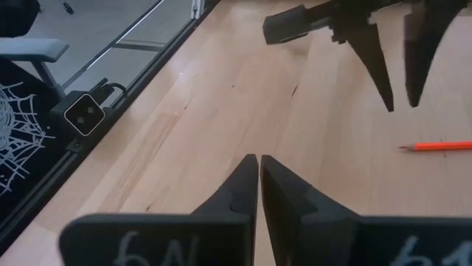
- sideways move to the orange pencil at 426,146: 186 millimeters right
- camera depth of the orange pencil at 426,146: 246 millimeters
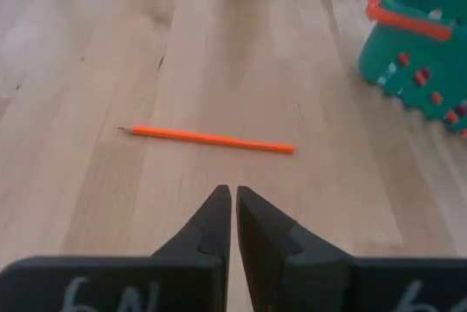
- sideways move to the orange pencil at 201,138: 19 millimeters left
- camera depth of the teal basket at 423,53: 293 millimeters
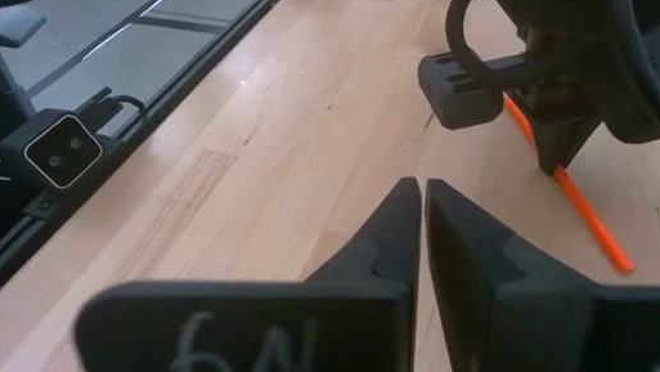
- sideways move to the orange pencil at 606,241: 127 millimeters right
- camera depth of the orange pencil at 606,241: 254 millimeters
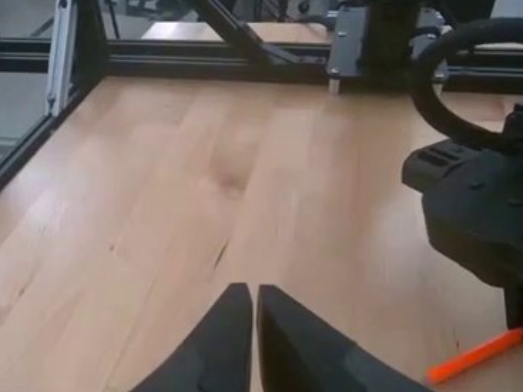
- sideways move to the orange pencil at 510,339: 173 millimeters right
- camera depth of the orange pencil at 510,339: 280 millimeters
